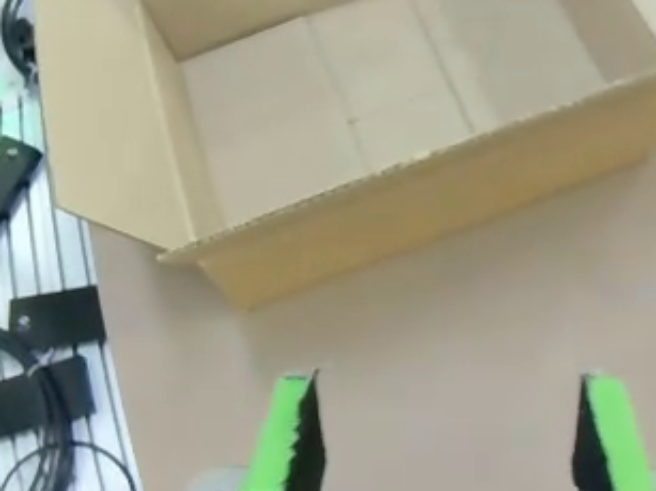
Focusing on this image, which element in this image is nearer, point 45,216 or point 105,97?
point 105,97

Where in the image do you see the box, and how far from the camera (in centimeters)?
[449,173], 48.3 centimeters

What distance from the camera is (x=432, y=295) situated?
22.51 inches

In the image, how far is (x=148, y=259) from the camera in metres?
0.623

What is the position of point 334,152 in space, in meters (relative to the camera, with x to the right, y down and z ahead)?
(0.005, -0.075, 0.629)

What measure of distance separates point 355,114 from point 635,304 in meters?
0.274

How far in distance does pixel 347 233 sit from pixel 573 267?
17.7 centimetres

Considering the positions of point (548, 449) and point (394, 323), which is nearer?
point (548, 449)

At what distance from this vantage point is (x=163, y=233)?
1.585 feet

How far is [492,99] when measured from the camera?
62.5cm

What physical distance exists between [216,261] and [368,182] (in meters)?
0.114

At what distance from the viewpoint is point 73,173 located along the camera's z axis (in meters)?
0.422

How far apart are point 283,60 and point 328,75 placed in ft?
0.149

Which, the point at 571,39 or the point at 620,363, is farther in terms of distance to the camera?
the point at 571,39

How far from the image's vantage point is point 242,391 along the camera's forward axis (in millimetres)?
569

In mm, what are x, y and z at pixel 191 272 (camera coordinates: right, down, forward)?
(-109, 22, 612)

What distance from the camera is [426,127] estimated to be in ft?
2.049

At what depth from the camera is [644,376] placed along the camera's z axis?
52.1 centimetres
